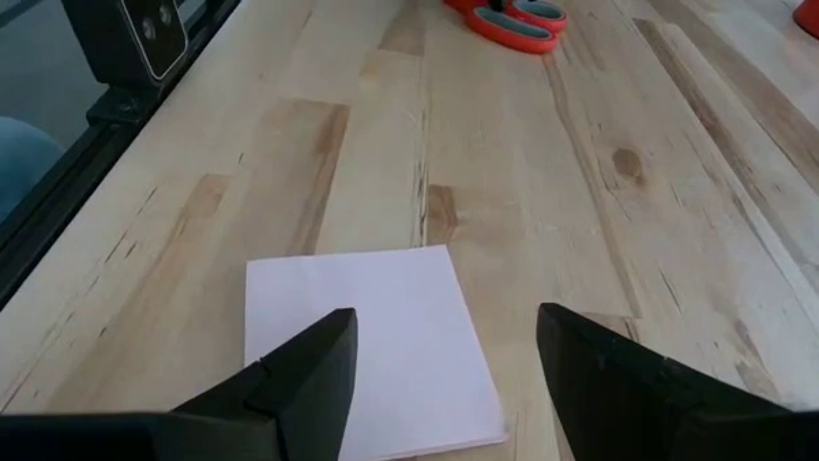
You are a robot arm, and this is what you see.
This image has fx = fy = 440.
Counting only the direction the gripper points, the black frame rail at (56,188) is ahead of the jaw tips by 7.7 cm.
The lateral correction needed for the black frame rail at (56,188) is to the left.
